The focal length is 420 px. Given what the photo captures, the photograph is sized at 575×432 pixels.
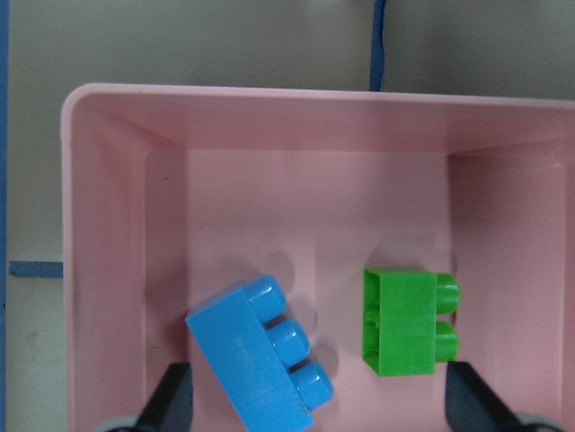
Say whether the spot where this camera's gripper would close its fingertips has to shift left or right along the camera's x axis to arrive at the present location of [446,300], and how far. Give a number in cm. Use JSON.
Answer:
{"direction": "right", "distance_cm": 8.7}

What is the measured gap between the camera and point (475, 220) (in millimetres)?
299

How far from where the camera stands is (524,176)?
302 mm

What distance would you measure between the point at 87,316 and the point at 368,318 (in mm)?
168

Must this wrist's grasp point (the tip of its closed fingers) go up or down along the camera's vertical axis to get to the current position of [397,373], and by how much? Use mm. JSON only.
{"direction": "down", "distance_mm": 39}

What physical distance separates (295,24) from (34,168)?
197 millimetres

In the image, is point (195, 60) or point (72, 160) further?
point (195, 60)

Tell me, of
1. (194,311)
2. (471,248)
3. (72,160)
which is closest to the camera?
(72,160)

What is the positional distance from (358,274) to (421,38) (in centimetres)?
17.2

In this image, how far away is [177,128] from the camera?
229 millimetres

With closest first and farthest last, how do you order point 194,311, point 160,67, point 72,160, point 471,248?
point 72,160
point 194,311
point 160,67
point 471,248

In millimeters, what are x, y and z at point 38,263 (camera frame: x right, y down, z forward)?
(-164, 30, 270)

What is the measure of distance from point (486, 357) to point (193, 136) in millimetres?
255

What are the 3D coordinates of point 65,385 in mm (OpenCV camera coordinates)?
(-148, 111, 274)

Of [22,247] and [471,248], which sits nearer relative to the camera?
[22,247]

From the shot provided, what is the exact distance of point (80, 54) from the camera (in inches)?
10.68

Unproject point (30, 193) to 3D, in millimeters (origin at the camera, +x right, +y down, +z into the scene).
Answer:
(-168, -15, 269)

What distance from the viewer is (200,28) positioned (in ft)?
0.915

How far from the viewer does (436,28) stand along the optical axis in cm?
29.6

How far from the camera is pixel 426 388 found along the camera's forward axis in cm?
29.8

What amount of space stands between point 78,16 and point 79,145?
141 millimetres

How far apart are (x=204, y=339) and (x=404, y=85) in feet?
0.711

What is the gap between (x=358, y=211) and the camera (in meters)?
0.289

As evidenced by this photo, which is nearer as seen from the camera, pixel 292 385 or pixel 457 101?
pixel 457 101

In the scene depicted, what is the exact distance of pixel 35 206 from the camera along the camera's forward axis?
0.270 metres

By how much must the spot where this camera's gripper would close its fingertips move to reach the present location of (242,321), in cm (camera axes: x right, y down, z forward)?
(-4.1, 0.5, 8.9)

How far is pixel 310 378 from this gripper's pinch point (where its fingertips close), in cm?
10.9
